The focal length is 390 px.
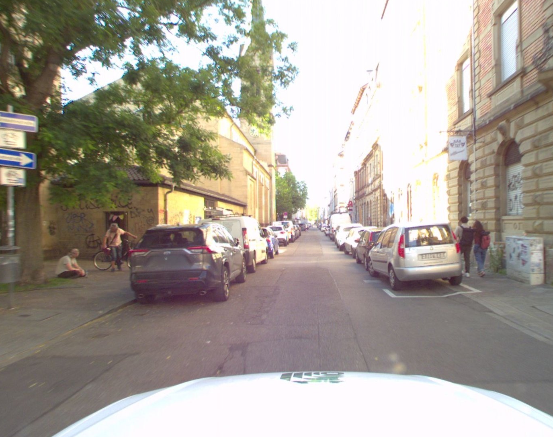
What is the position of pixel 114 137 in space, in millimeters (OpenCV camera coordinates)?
(-3721, -1861, 9432)

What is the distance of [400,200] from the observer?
25794 millimetres

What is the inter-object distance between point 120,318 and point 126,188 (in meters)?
3.20

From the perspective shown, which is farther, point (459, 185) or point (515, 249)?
point (459, 185)

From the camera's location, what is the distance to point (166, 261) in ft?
25.0

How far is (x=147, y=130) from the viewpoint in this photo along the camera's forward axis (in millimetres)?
9011

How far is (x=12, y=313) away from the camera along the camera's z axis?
722 centimetres

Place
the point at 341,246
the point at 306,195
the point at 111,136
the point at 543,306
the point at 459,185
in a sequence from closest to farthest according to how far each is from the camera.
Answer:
the point at 543,306 → the point at 111,136 → the point at 459,185 → the point at 341,246 → the point at 306,195

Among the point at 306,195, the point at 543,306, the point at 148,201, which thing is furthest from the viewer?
the point at 306,195

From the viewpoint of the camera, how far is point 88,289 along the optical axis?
9.75m

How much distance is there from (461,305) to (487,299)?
0.78 meters

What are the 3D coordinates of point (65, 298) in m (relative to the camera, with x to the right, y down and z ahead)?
(-4.38, 1.66, 8.54)

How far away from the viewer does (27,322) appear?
6.70 metres

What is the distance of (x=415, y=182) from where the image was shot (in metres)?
20.9

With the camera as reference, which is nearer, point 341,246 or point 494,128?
point 494,128

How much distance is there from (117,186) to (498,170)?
1064 centimetres

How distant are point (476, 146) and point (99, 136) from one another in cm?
1134

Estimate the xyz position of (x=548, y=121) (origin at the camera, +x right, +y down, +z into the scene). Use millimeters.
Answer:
(6382, -2241, 8672)

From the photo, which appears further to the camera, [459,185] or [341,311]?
[459,185]

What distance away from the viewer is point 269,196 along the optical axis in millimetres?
60275

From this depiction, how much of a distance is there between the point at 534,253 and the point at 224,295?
7.21 m

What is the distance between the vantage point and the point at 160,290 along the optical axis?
7666mm

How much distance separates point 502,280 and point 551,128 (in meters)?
3.83
